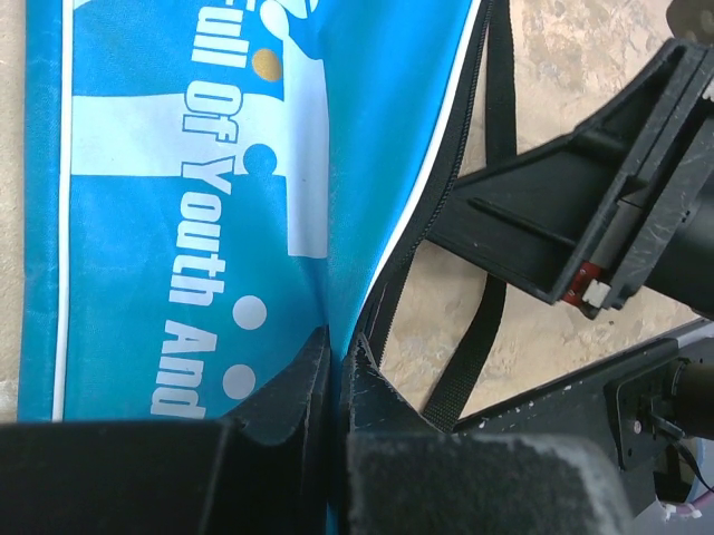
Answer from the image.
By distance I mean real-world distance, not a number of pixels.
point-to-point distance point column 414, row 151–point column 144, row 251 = 101 millimetres.
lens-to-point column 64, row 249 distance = 150 millimetres.
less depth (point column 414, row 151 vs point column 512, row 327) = Point column 414, row 151.
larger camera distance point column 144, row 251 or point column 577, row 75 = Point column 577, row 75.
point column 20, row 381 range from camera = 147 millimetres.
